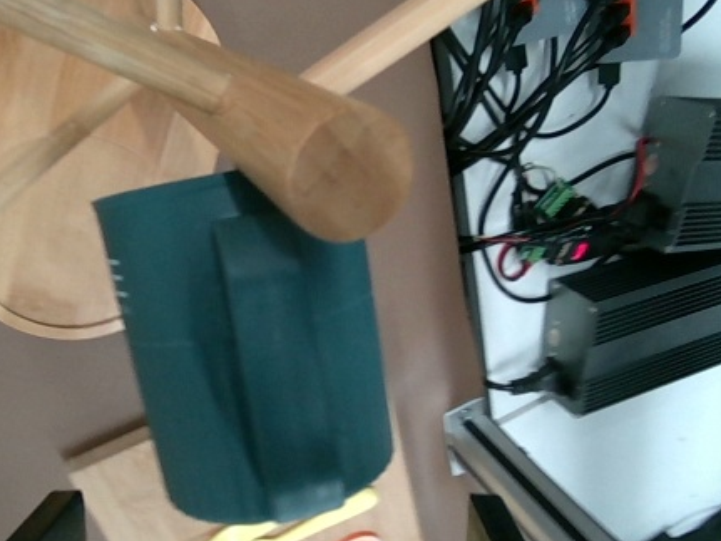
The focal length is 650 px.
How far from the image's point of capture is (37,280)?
14.48 inches

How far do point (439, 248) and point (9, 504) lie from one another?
35.9 centimetres

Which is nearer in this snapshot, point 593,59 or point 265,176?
point 265,176

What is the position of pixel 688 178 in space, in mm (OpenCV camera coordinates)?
(255, -72, 524)

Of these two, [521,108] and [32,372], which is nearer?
[32,372]

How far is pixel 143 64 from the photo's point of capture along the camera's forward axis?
0.431ft

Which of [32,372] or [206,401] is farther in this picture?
[32,372]

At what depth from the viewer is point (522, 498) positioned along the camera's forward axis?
51.0 centimetres

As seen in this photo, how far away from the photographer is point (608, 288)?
21.80 inches

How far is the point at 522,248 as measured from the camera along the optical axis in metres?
0.530

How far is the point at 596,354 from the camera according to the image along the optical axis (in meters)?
0.561

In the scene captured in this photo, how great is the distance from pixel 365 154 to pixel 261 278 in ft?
0.106

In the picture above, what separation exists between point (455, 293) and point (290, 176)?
427 millimetres

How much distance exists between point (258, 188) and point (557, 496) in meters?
0.466

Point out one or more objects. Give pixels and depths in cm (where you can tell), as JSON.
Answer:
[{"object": "cup", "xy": [245, 364], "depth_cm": 13.0}, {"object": "board", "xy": [163, 513]}]

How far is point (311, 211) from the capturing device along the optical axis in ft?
0.375

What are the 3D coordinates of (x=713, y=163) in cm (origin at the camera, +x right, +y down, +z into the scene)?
(27.5, -8.4, 52.6)

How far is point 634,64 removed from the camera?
525 millimetres
